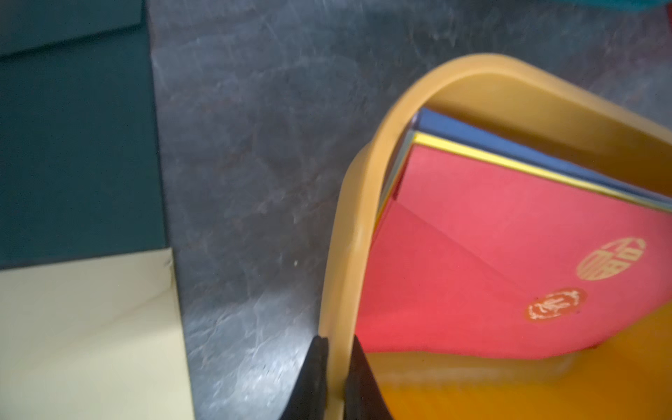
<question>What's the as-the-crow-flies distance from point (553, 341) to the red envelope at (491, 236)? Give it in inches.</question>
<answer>Best guess: 4.7in.</answer>
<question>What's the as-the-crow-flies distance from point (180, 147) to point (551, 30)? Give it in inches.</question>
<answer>Best guess: 10.6in.</answer>
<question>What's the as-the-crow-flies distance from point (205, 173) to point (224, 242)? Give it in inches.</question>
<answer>Best guess: 1.3in.</answer>
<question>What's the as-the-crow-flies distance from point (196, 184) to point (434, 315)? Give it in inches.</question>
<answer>Best guess: 5.6in.</answer>
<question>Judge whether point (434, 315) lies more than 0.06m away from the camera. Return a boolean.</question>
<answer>true</answer>
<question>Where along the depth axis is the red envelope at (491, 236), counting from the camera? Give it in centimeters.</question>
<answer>About 11.1cm.</answer>
